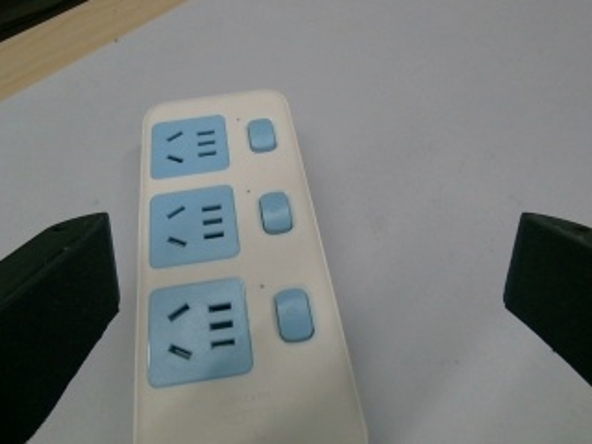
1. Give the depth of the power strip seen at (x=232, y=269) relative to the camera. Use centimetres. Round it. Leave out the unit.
15
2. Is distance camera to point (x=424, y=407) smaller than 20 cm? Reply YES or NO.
YES
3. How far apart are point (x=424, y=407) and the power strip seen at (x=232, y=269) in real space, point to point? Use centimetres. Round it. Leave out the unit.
9
